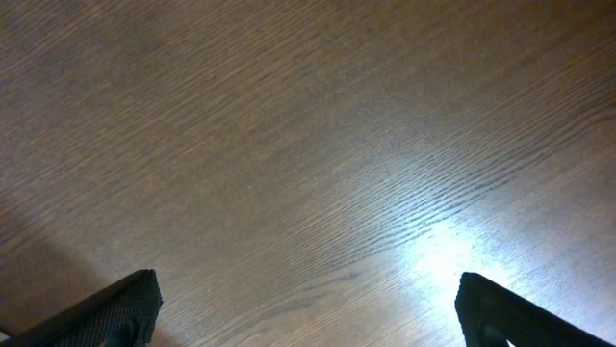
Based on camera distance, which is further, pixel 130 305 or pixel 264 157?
pixel 264 157

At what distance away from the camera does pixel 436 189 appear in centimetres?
27.2

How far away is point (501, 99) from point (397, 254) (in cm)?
16.0

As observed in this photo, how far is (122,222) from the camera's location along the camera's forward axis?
0.242 m

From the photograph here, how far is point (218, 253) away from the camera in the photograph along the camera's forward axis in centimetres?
25.9

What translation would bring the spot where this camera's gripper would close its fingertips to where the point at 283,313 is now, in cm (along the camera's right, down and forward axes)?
(-1.9, 9.2, 18.6)

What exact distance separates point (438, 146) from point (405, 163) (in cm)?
3.1

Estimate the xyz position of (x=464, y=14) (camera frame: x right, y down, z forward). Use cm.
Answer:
(12.4, -12.2, 24.1)

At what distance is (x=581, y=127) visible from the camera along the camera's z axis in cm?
27.8

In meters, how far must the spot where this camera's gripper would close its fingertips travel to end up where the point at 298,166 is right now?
0.161

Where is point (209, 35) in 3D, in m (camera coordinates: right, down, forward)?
(-0.068, -0.097, 0.220)

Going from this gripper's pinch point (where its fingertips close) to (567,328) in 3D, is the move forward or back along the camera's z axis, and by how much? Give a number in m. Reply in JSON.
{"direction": "back", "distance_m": 0.034}

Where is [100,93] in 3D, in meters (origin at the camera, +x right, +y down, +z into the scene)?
(-0.145, -0.056, 0.219)

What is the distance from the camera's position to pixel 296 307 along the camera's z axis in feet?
0.922

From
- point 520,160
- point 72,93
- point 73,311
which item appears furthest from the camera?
point 520,160

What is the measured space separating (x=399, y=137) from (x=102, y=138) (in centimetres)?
22.8

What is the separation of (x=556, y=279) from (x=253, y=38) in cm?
36.8

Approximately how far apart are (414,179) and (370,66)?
0.101 m

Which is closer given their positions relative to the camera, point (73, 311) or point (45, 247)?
point (73, 311)

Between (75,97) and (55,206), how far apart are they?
84mm

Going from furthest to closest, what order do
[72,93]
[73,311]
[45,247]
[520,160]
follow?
[520,160] > [45,247] > [72,93] > [73,311]

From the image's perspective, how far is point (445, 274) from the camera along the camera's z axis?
294 millimetres

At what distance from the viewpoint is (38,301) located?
24.8cm

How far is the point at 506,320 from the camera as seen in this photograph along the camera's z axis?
0.235 feet

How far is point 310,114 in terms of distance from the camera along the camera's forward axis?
24.2 centimetres

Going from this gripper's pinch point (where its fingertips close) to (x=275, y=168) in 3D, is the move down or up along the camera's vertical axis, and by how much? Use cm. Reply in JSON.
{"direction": "up", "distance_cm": 3.8}
